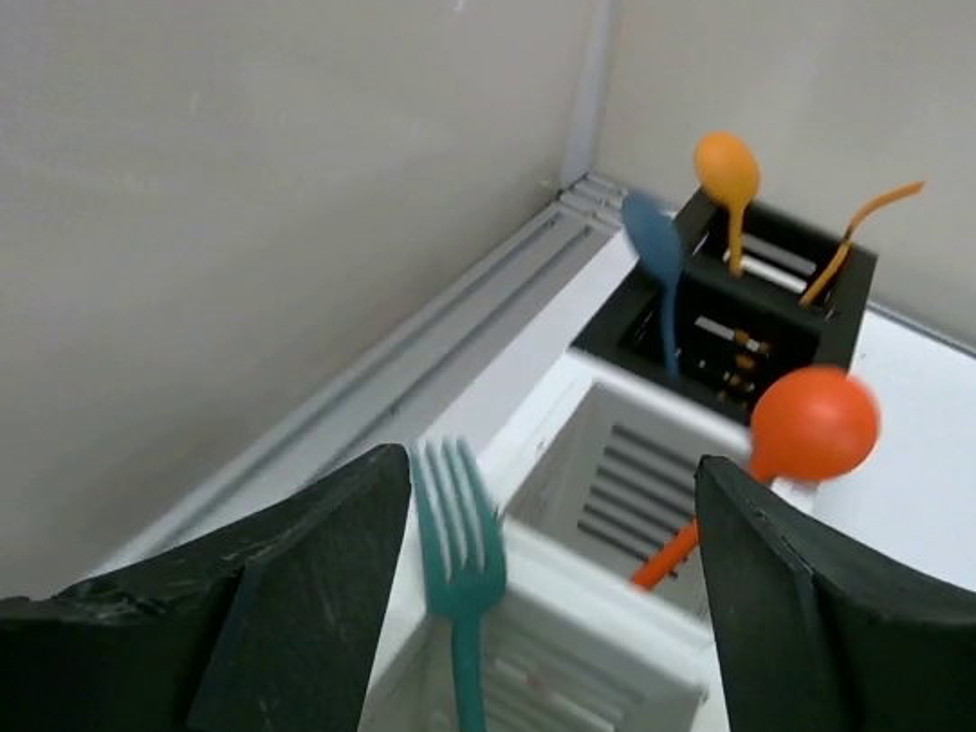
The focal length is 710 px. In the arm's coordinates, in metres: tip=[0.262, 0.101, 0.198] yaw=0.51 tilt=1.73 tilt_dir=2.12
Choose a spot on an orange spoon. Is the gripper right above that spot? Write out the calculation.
Orange spoon: pixel (816, 419)
Going straight down, the gripper lands at: (500, 619)
Offset right in the picture ≈ 0.097 m
Offset up in the picture ≈ 0.073 m
Picture right, in the arm's axes = (cos(yaw), sin(yaw)) = (cos(0.51), sin(0.51)) = (0.873, 0.488)
Picture up, in the arm's axes = (-sin(yaw), cos(yaw)) = (-0.488, 0.873)
Move = offset right × picture right + offset up × picture up = 0.097 × (0.873, 0.488) + 0.073 × (-0.488, 0.873) = (0.049, 0.111) m
Target = tip + move = (0.262, 0.101) + (0.049, 0.111) = (0.311, 0.212) m
Length of the move = √(0.049² + 0.111²) = 0.121 m
Lined up (within 0.02 m)? 0.121 ≥ 0.02, so no
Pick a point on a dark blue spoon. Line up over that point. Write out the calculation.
Dark blue spoon: pixel (652, 229)
Going straight down, the gripper lands at: (500, 619)
Offset right in the picture ≈ 0.046 m
Offset up in the picture ≈ 0.177 m
Picture right, in the arm's axes = (cos(yaw), sin(yaw)) = (cos(0.51), sin(0.51)) = (0.873, 0.488)
Picture up, in the arm's axes = (-sin(yaw), cos(yaw)) = (-0.488, 0.873)
Move = offset right × picture right + offset up × picture up = 0.046 × (0.873, 0.488) + 0.177 × (-0.488, 0.873) = (-0.046, 0.177) m
Target = tip + move = (0.262, 0.101) + (-0.046, 0.177) = (0.216, 0.278) m
Length of the move = √((-0.046)² + 0.177²) = 0.183 m
Already lined up (within 0.02 m)? 0.183 ≥ 0.02, so no
